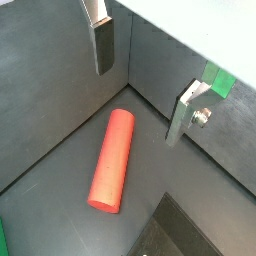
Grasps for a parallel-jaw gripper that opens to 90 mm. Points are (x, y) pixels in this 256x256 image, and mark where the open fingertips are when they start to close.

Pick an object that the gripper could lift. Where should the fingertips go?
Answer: [[96, 154], [133, 163]]

